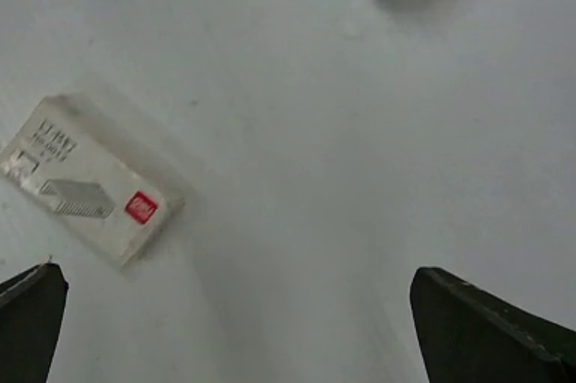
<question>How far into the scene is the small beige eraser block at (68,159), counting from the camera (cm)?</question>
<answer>18.7</answer>
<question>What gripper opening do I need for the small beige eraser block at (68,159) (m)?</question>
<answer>0.035</answer>
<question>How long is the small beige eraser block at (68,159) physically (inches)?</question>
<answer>2.1</answer>
